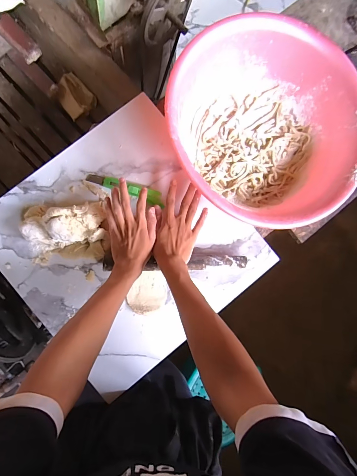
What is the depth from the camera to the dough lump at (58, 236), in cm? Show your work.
Opposite edges: (20, 232), (105, 232)
Actual size across the view: about 17.3 cm
Size in pixels = 105 - 20 = 85 px
Focal length: about 270 px
Distance = focal length * actual size / size in pixels = 270 * 17.3 / 85 = 55.0 cm
